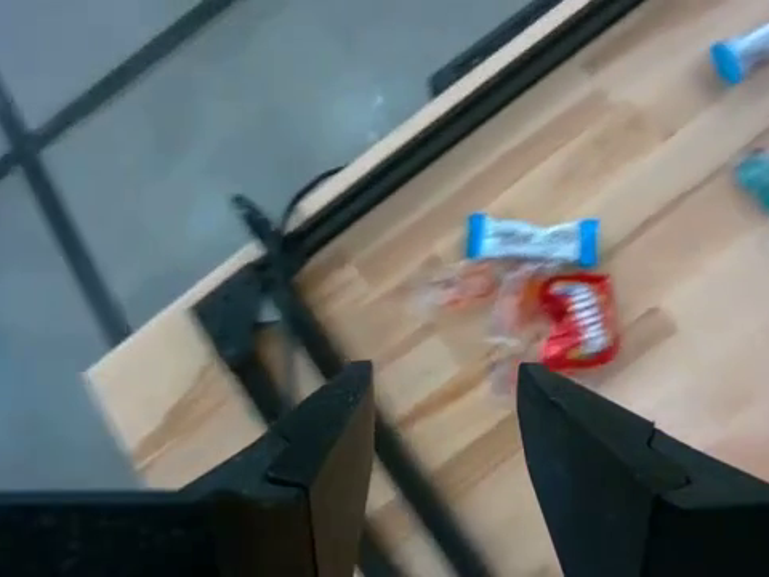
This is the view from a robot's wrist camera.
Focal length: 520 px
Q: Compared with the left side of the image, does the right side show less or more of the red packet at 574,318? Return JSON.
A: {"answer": "more"}
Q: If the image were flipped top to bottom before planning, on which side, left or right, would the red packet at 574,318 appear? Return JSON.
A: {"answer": "right"}
